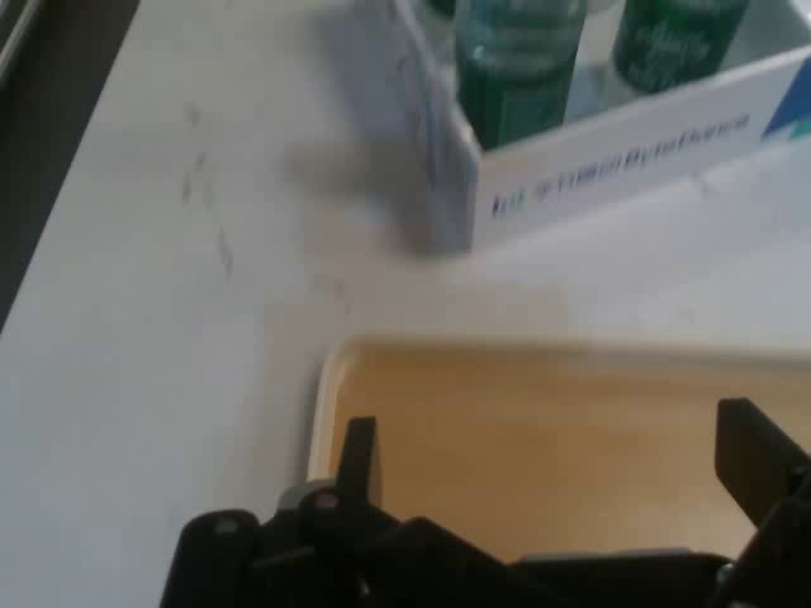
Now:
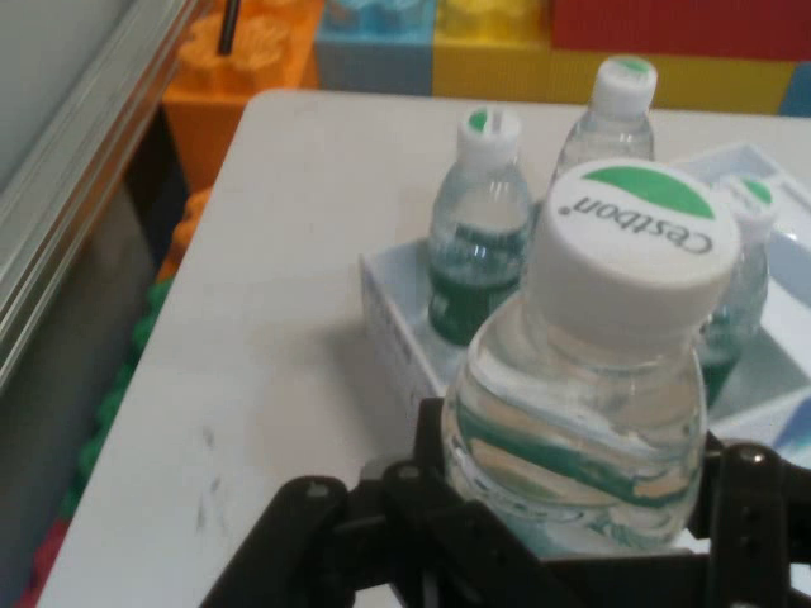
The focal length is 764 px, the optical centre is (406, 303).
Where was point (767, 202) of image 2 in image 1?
out of view
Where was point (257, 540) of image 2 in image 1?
on the gripper
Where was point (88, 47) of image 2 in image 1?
out of view
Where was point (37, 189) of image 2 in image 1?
out of view
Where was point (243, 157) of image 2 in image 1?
out of view
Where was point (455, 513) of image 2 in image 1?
on the gripper
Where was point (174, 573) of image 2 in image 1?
[164, 236]
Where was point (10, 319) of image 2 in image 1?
out of view
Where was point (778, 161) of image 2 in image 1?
out of view
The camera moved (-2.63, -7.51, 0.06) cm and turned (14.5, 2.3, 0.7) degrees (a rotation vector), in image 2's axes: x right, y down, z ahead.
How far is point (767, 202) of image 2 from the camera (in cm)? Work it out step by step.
In image 1: out of view, so can't triangulate
Depth: about 35.4 cm
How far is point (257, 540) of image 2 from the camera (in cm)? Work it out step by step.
In image 1: it moves with the camera, so can't triangulate
Depth: about 11.6 cm
